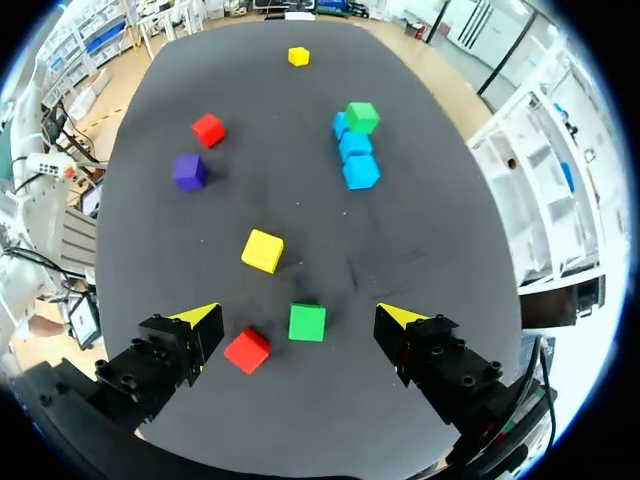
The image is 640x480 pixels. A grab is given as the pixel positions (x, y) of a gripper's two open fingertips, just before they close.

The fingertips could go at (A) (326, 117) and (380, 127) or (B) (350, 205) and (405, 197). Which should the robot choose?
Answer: A

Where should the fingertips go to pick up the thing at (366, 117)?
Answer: [[331, 138], [386, 135]]

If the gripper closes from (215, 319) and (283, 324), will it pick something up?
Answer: No

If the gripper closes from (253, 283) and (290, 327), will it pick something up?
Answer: No

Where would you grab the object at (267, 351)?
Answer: [[229, 329], [270, 363]]

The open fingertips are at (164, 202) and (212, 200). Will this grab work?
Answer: No

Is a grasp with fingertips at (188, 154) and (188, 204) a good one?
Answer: Yes

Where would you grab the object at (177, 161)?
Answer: [[183, 202], [203, 153]]

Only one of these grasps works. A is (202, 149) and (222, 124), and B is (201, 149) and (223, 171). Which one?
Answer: A

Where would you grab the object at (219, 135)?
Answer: [[192, 151], [224, 120]]

